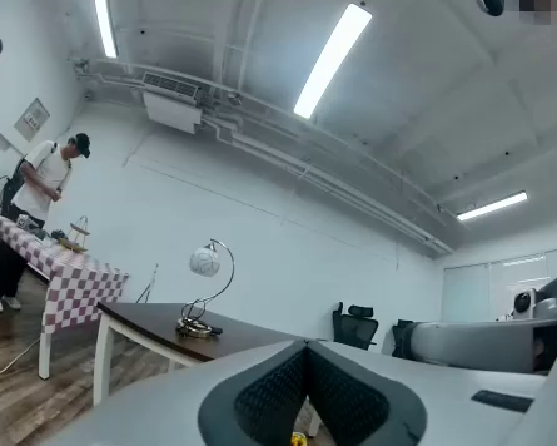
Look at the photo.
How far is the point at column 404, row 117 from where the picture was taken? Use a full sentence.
Along the camera's viewing axis, the point at column 404, row 117 is 2.20m out.
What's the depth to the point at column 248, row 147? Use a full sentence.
In camera coordinates, the point at column 248, row 147 has a depth of 2.57m.
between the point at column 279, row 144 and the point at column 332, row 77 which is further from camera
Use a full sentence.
As for the point at column 279, row 144 and the point at column 332, row 77, the farther away is the point at column 279, row 144.
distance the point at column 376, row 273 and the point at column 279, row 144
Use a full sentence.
The distance separating the point at column 376, row 273 and the point at column 279, row 144 is roughly 2.78m.
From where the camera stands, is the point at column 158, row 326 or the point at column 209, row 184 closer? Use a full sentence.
Of the point at column 158, row 326 and the point at column 209, row 184, the one in front from the camera's view is the point at column 158, row 326.
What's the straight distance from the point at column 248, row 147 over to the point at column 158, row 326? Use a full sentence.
In the real scene, the point at column 248, row 147 and the point at column 158, row 326 are separated by 2.41m, point to point.
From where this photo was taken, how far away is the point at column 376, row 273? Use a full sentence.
Judging by eye, the point at column 376, row 273 is 2.98m from the camera.
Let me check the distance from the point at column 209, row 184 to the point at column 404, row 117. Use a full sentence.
Measured in 3D, the distance from the point at column 209, row 184 to the point at column 404, row 117 is 3.01m.
